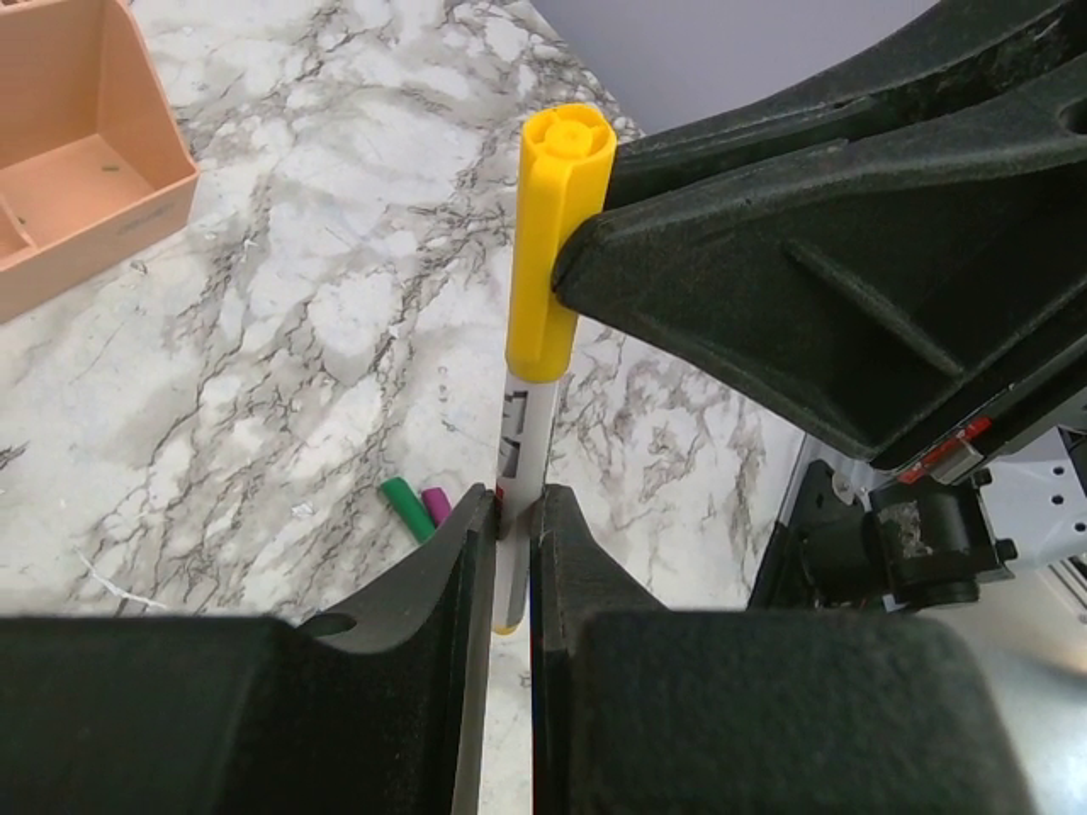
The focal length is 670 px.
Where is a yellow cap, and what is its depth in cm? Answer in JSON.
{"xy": [568, 143], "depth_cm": 8.6}
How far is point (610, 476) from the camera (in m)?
0.451
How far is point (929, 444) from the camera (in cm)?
12.8
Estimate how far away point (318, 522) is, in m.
0.331
